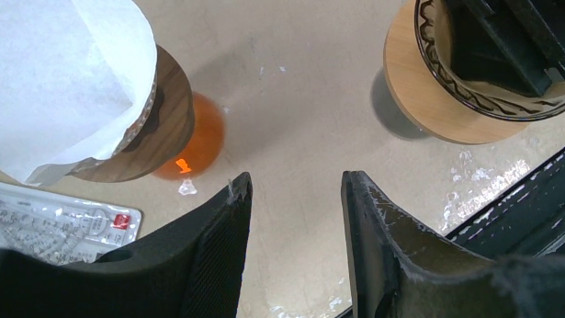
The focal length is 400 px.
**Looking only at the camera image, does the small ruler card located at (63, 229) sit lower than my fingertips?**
yes

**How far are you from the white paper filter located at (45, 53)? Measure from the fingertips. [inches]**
about 6.6 inches

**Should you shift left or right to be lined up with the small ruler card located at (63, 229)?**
left

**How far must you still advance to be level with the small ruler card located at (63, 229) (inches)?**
about 3.4 inches

